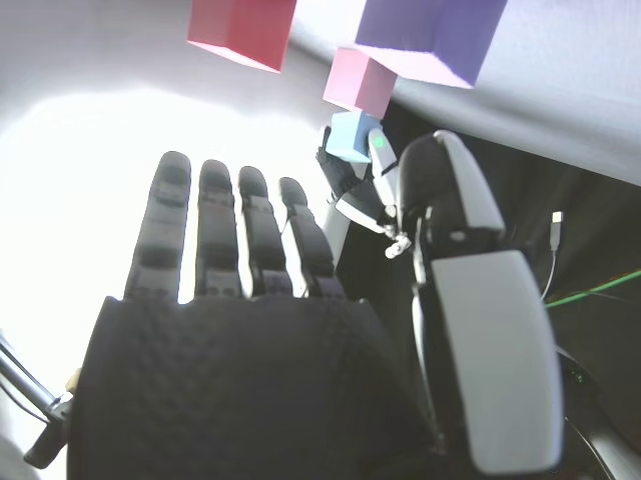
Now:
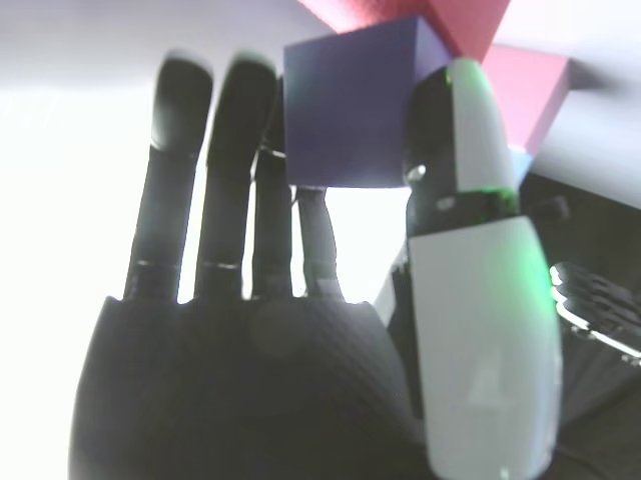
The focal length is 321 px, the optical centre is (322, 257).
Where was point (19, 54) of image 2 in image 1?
[68, 78]
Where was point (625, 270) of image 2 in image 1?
[528, 203]
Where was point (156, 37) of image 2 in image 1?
[137, 61]
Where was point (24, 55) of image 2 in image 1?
[70, 78]
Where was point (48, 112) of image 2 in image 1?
[83, 107]
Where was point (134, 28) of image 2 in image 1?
[125, 57]
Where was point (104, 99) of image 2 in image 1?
[112, 98]
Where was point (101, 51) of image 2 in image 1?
[109, 72]
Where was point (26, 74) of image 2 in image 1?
[72, 87]
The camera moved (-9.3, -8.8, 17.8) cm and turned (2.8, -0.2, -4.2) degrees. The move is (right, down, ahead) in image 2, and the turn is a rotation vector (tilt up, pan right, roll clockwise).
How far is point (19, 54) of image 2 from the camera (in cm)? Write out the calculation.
Match in image 1: (68, 78)
Lens distortion: too large to triangulate
Depth by eye ≈ 16.6 cm
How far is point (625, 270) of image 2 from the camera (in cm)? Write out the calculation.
Match in image 1: (528, 203)
Lens distortion: too large to triangulate
Depth by eye ≈ 63.8 cm
